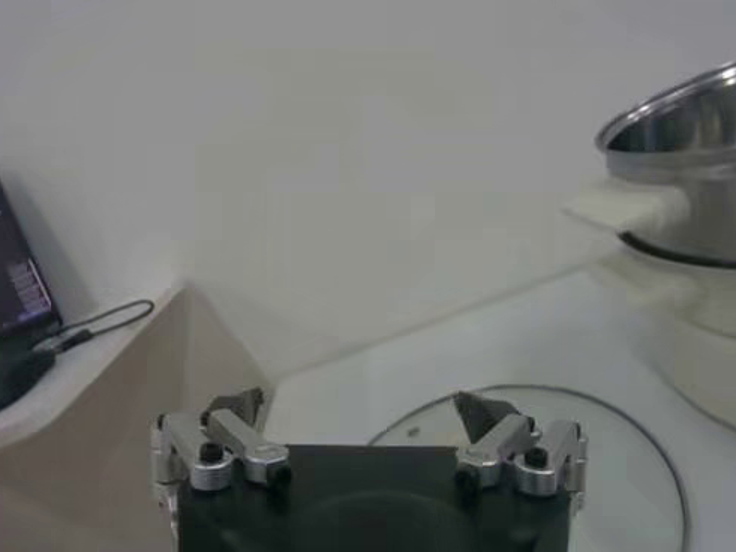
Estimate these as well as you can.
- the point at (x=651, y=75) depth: 60.9 centimetres.
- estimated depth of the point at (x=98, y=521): 82.2 centimetres.
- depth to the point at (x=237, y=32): 59.5 centimetres.
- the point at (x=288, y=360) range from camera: 73.6 centimetres.
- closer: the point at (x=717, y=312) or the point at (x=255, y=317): The point at (x=717, y=312).
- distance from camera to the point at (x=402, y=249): 68.4 centimetres.
